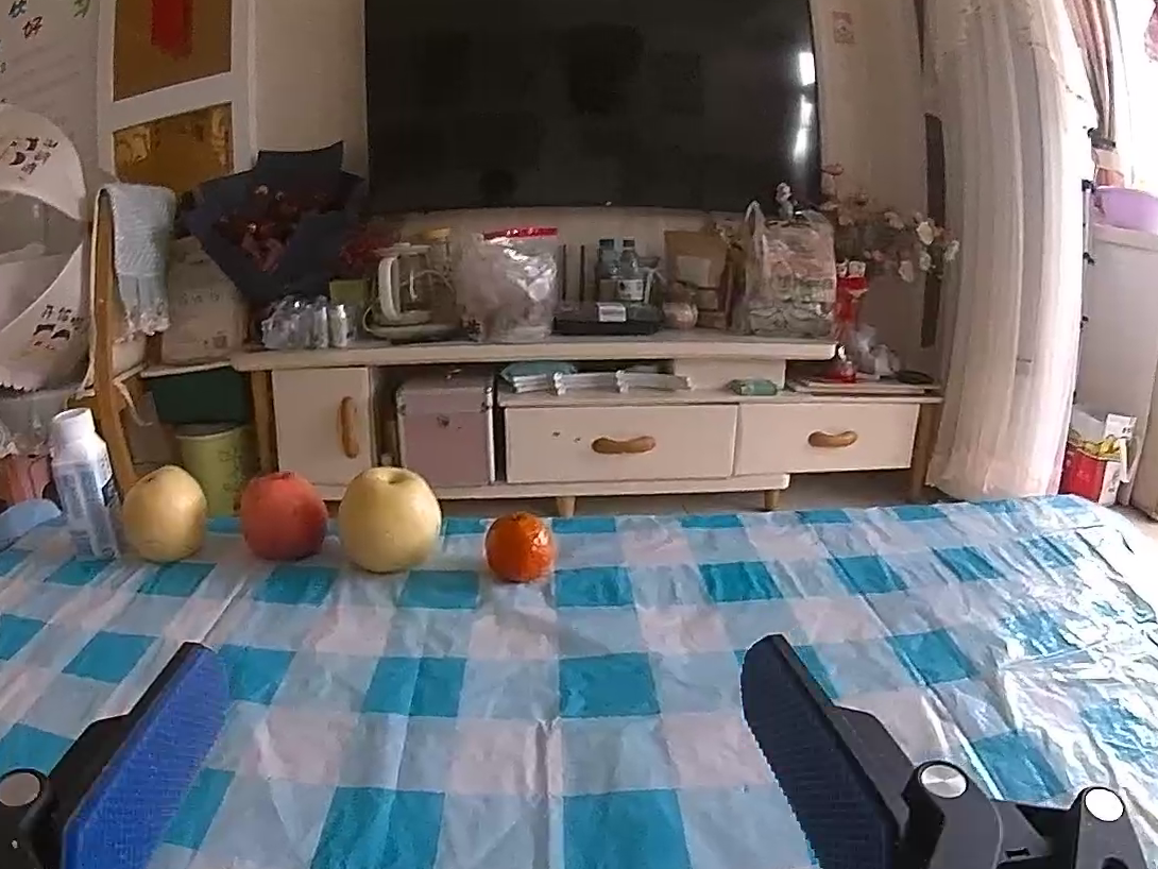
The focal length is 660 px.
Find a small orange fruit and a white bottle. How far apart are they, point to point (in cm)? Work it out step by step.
Small orange fruit: pixel (523, 542), depth ≈ 47.4 cm
White bottle: pixel (80, 460), depth ≈ 49.3 cm
Gap across the image ≈ 38.7 cm
Depth gap = 49.3 − 47.4 = 1.9 cm
Distance = √(gap across the image² + depth gap²) = √(38.7² + 1.9²) = 38.7 cm
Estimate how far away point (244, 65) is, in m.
1.49
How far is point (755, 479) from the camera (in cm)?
153.1
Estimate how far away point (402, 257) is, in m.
1.47
